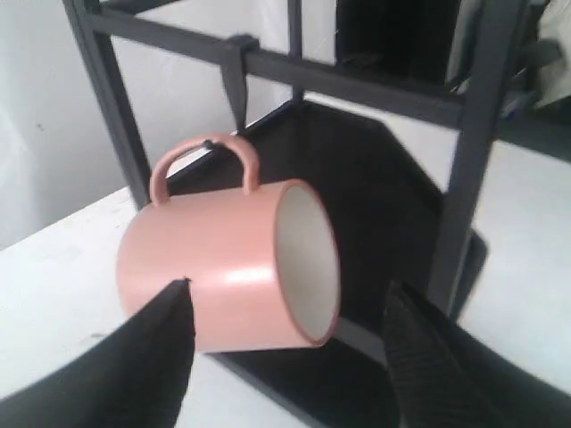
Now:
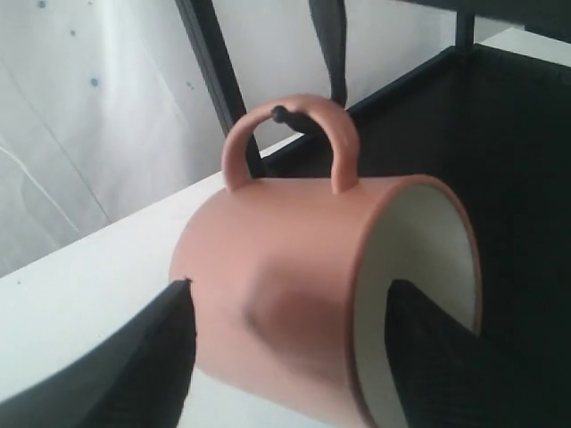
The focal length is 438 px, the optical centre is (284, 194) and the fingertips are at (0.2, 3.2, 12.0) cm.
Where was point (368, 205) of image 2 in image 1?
[272, 200]
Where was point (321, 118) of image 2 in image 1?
[234, 147]
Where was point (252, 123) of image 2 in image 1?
[179, 152]
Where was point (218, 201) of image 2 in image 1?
[149, 215]
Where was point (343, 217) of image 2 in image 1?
[259, 209]
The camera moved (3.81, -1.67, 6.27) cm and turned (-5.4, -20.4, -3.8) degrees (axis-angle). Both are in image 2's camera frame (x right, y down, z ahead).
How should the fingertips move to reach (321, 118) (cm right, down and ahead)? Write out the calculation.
In image 1: (234, 147)
Lens distortion: small
Without the rotation = (234, 147) rotated by (5.4, 20.4, 3.8) degrees = (398, 105)
Disparity in x = 398 − 321 = 77 px
Pixels from centre = 398 − 284 = 114 px
Depth = (focal length × move right − pixels from centre × move ahead) ÷ disparity = (438 × 3.81 − 114 × 6.27) ÷ 77 = (1668.78 − 714.78) ÷ 77 = 954 ÷ 77 = 12.4 cm
Right of the camera = (x − centre x) × depth ÷ focal length = (321 − 284) × 12.4 ÷ 438 = 1.0 cm
Down from the camera = (y − centre y) × depth ÷ focal length = (118 − 194) × 12.4 ÷ 438 = -2.2 cm
Offset = (right, down, depth) − fingertips = (1.0, -2.2, 12.4) − (0.2, 3.2, 12.0) = (0.8, -5.4, 0.4) cm
Between the fingers? no
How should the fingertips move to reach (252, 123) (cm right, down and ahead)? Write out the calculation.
In image 1: (179, 152)
Lens distortion: small
Without the rotation = (179, 152) rotated by (5.4, 20.4, 3.8) degrees = (341, 109)
Disparity in x = 341 − 252 = 89 px
Pixels from centre = 341 − 284 = 57 px
Depth = (focal length × move right − pixels from centre × move ahead) ÷ disparity = (438 × 3.81 − 57 × 6.27) ÷ 89 = (1668.78 − 357.39) ÷ 89 = 1311.39 ÷ 89 = 14.7 cm
Right of the camera = (x − centre x) × depth ÷ focal length = (252 − 284) × 14.7 ÷ 438 = -1.1 cm
Down from the camera = (y − centre y) × depth ÷ focal length = (123 − 194) × 14.7 ÷ 438 = -2.4 cm
Offset = (right, down, depth) − fingertips = (-1.1, -2.4, 14.7) − (0.2, 3.2, 12.0) = (-1.3, -5.6, 2.7) cm
Between the fingers? no
